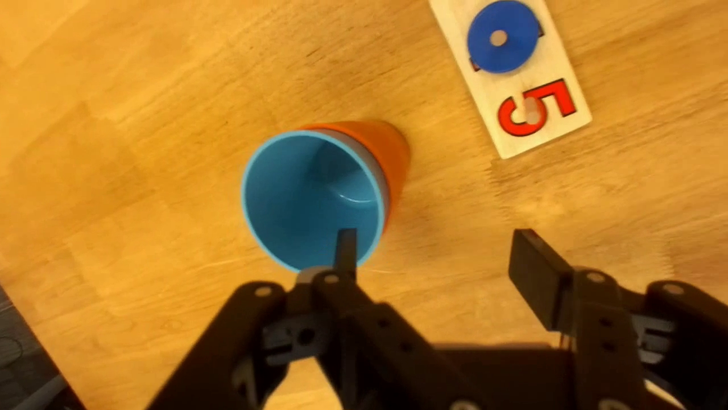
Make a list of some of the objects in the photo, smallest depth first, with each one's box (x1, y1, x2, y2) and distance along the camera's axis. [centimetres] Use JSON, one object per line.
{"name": "blue ring", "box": [467, 0, 540, 73], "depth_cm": 22.5}
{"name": "orange plastic cup", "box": [301, 120, 411, 229], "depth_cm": 23.7}
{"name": "wooden number puzzle board", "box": [429, 0, 592, 158], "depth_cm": 23.9}
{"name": "blue plastic cup", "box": [242, 129, 389, 272], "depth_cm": 26.6}

